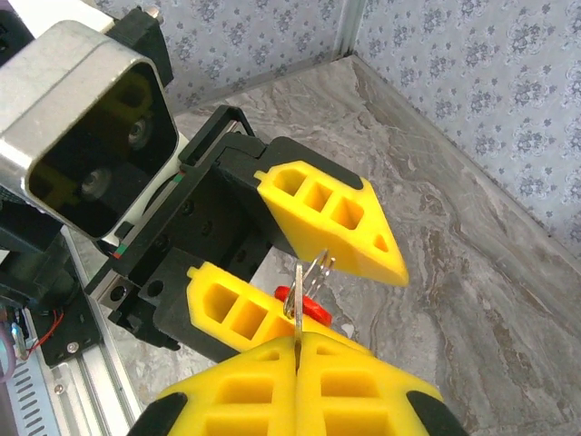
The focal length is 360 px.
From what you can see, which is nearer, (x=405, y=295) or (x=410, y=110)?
(x=405, y=295)

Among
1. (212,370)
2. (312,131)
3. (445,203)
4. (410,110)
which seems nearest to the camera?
(212,370)

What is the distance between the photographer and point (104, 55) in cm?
8.0

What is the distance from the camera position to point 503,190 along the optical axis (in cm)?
70.3

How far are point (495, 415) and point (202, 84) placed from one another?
79.0cm

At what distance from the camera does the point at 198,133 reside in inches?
6.04

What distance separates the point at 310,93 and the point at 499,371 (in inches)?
24.86

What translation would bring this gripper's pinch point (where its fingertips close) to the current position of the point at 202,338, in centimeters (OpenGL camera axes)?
(-2.9, -0.2, -1.8)

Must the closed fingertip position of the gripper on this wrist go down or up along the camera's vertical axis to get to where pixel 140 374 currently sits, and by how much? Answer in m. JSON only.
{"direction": "down", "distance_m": 0.173}

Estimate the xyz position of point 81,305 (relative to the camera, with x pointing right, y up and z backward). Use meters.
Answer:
(-0.298, -0.123, -0.497)

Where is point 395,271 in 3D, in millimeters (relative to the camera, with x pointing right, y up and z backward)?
(36, -18, -122)

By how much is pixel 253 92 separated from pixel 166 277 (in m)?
0.716

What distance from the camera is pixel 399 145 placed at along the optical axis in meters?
0.733

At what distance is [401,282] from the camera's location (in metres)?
0.128

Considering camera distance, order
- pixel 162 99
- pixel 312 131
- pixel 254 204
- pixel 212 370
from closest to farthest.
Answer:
pixel 212 370 → pixel 162 99 → pixel 254 204 → pixel 312 131

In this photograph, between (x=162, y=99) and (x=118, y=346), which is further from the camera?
(x=118, y=346)

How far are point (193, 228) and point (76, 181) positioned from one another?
0.057 metres

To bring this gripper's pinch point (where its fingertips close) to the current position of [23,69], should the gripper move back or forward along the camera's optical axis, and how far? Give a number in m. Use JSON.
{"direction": "back", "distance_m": 0.017}

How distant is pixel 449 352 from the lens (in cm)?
52.3

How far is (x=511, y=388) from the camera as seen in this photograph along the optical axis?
1.655 feet

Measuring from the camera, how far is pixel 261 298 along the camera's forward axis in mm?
115

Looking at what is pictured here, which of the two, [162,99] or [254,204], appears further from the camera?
[254,204]

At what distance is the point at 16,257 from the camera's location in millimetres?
387

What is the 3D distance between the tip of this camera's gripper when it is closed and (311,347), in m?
0.013

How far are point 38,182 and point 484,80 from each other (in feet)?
2.470

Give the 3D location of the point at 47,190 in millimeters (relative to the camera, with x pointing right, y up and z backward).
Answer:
(-55, 6, -79)

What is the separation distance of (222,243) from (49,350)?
0.452 meters
